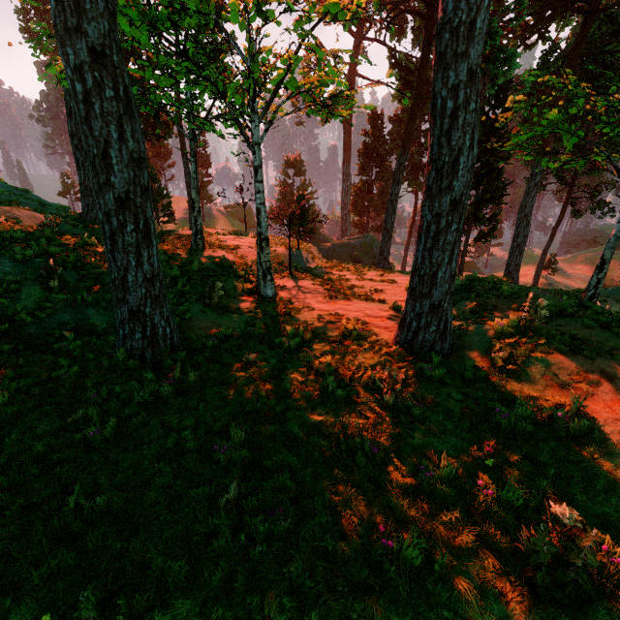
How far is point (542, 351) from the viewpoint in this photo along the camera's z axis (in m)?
6.55

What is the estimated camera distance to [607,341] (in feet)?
23.0

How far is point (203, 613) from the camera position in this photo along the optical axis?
2779mm

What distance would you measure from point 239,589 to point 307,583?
2.11ft

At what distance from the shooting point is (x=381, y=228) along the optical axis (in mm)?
47219

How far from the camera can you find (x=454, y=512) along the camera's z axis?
3.63m

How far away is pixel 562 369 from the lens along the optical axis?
6.16 m

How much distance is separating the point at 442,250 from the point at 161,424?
6.14 meters

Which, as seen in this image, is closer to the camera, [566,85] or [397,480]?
[397,480]

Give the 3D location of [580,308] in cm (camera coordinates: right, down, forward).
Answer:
(744, -4, 852)

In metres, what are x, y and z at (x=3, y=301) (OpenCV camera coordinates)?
(-7.29, -0.20, 7.37)

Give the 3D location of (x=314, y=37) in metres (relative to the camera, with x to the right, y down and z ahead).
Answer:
(0.07, -4.46, 5.07)

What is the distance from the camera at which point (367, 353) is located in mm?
7312

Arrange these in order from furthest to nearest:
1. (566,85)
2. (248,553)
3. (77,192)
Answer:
1. (77,192)
2. (566,85)
3. (248,553)

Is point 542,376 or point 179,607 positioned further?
point 542,376

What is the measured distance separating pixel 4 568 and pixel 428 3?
24.3m

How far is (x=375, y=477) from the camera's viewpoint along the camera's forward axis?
417 centimetres

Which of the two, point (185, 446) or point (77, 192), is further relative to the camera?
point (77, 192)

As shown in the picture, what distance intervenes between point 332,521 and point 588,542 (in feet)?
7.77

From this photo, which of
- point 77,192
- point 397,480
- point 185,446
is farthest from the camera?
point 77,192

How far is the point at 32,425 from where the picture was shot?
488cm

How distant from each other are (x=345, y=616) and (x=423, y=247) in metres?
5.91

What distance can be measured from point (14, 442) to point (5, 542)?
1705mm
